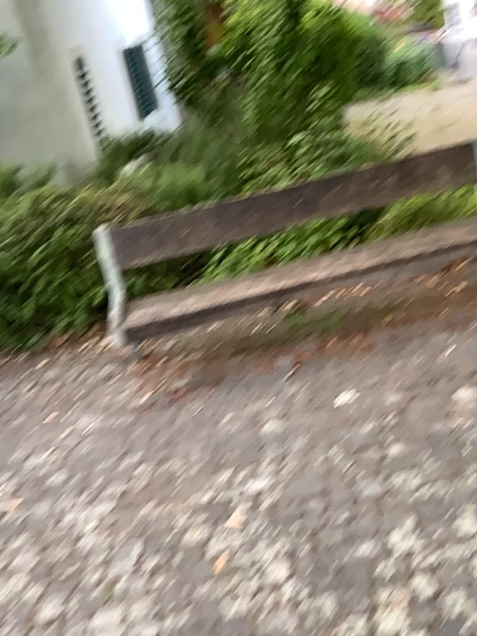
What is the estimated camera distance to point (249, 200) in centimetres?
445

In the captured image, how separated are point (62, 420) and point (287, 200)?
1.54 metres

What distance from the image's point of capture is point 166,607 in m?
2.53

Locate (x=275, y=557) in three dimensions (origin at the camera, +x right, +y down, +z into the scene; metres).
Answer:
(0.11, 0.70, 2.64)

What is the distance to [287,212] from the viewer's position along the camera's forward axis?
442 centimetres

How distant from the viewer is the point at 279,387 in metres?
3.89

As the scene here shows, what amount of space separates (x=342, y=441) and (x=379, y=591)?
0.91 m

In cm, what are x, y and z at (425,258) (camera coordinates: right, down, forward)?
(88, -28, 414)

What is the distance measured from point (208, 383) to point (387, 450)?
121 cm

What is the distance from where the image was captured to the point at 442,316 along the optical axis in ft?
14.4

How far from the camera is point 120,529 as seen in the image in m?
3.00

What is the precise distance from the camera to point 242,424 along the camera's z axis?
142 inches

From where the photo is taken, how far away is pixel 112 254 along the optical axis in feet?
14.2

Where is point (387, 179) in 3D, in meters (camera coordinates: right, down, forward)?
(0.77, -0.72, 4.55)

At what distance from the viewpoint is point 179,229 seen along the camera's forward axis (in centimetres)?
440
